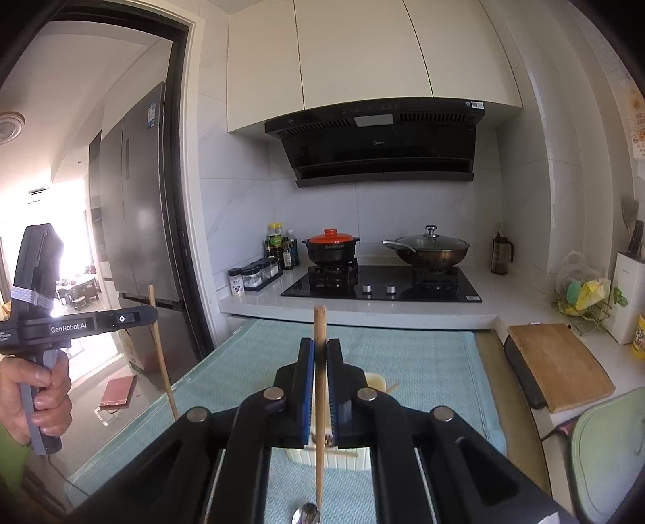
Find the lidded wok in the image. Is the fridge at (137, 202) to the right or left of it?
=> Left
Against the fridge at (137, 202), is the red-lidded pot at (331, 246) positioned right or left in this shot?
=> Right
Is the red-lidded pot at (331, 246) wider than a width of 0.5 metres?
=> No
